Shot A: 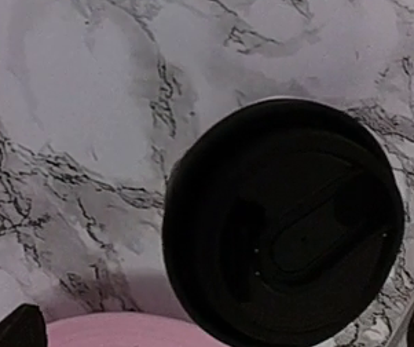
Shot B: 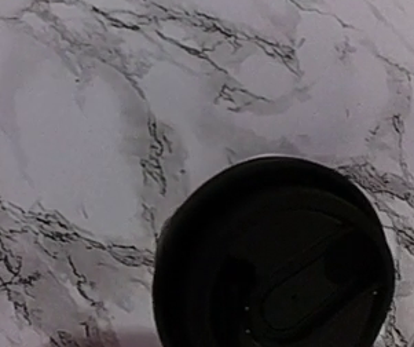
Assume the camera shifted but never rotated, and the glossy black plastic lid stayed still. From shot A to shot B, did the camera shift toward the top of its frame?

yes

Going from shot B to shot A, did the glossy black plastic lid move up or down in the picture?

up

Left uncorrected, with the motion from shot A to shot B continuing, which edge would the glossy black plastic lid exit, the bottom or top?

bottom

